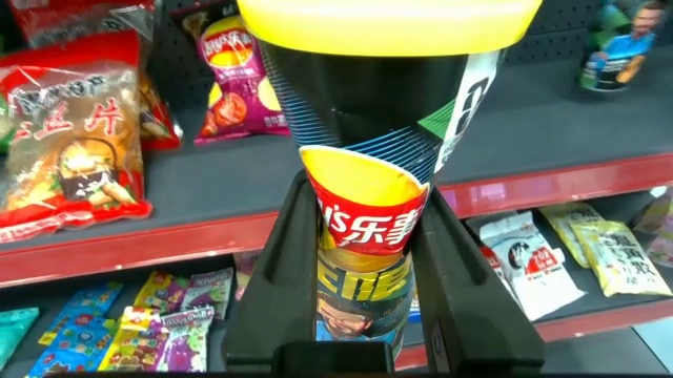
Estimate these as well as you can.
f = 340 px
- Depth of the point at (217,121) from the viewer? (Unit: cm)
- about 48.7 centimetres
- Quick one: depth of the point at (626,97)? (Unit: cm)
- about 50.7 centimetres
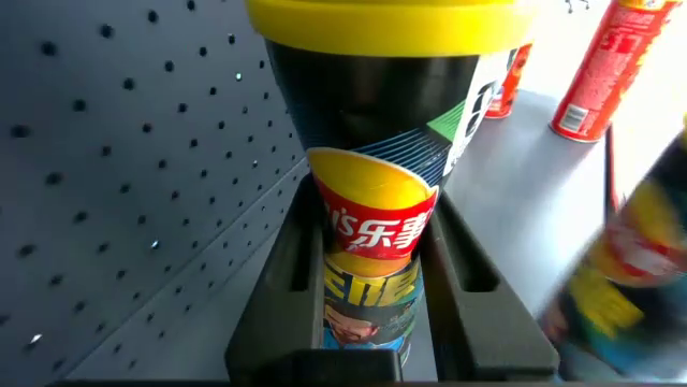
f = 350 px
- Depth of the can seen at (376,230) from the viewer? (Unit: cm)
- about 8.8 centimetres
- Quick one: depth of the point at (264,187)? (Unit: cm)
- about 33.1 centimetres
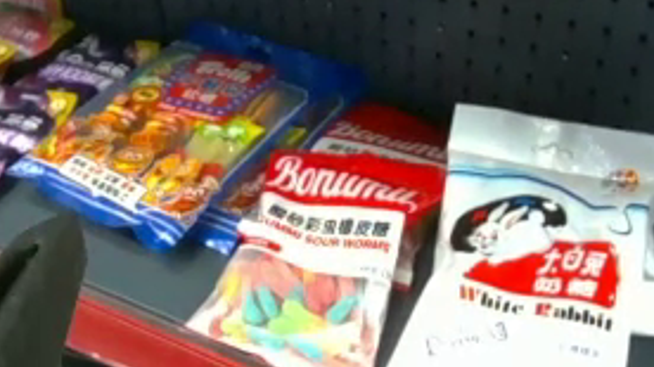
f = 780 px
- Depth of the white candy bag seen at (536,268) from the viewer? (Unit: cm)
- about 47.0 centimetres
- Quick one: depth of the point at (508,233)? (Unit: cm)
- about 48.7 centimetres
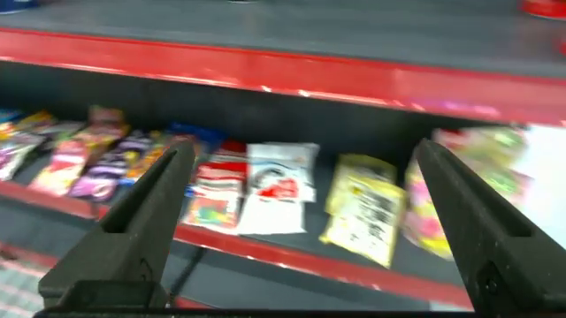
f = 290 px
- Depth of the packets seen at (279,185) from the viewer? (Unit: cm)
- about 65.9 centimetres
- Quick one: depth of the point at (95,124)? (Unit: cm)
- about 90.9 centimetres
